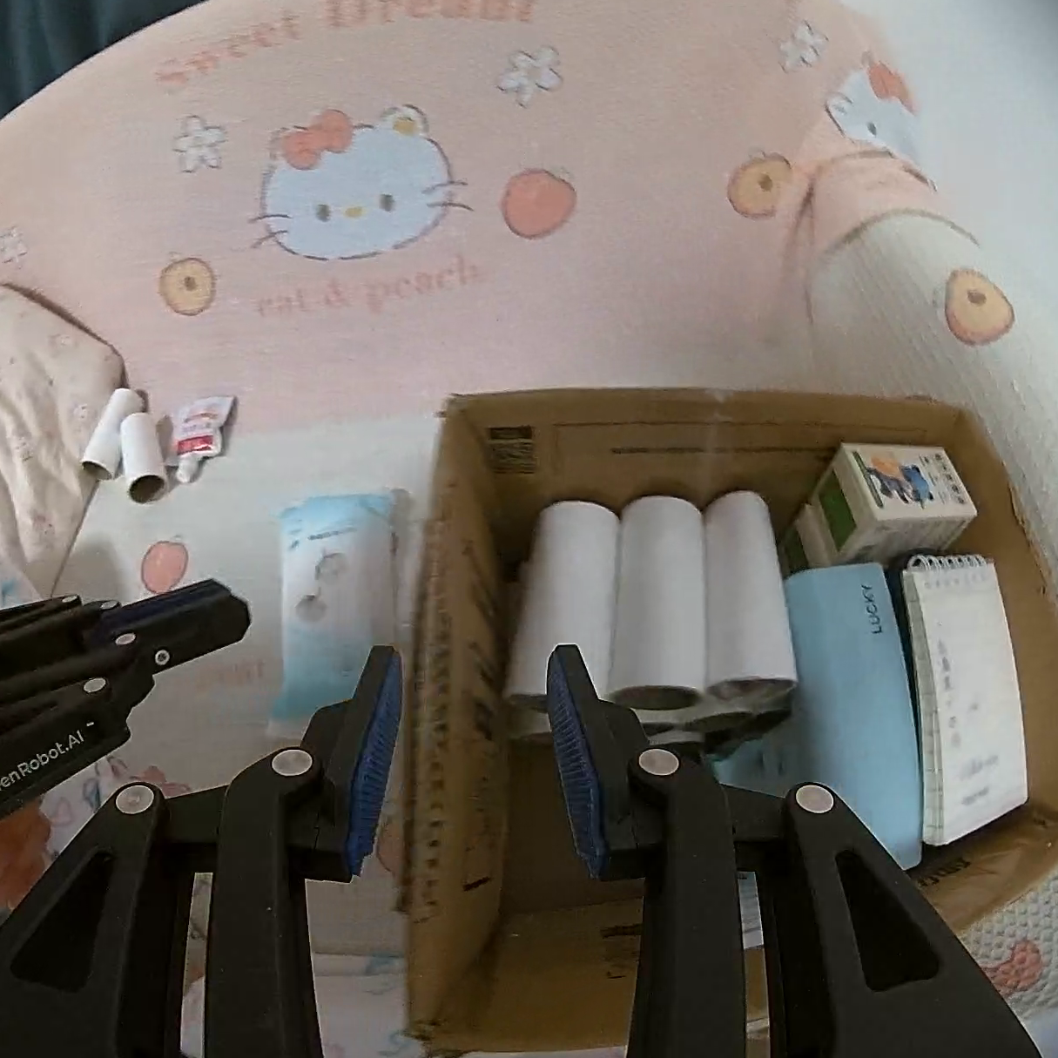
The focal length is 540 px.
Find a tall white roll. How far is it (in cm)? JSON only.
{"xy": [572, 570], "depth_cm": 24.6}
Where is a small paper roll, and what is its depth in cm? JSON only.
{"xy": [142, 456], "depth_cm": 46.3}
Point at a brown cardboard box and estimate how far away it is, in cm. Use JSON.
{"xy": [509, 881], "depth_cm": 24.2}
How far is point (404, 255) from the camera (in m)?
0.460
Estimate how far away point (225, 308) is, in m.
0.481
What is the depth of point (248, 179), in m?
0.400
